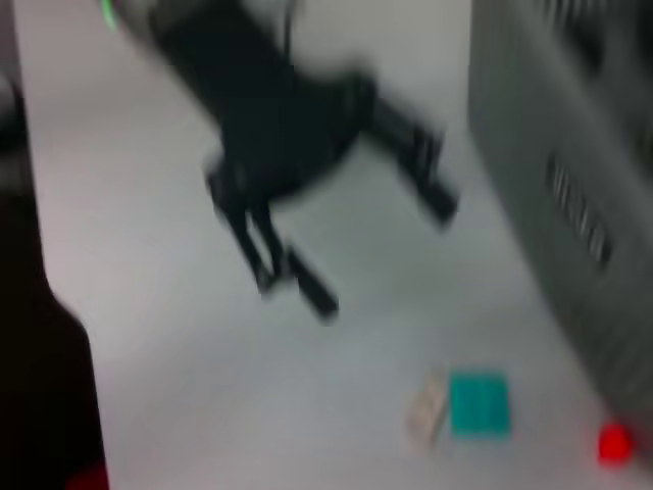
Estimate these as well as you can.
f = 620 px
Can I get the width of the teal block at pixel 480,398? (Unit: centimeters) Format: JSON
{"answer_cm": 3.2}
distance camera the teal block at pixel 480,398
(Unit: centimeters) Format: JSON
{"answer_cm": 35.1}
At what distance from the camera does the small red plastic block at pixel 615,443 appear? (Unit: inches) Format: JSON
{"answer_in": 12.9}
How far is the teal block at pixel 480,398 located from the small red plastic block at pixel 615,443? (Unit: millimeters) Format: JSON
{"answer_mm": 71}
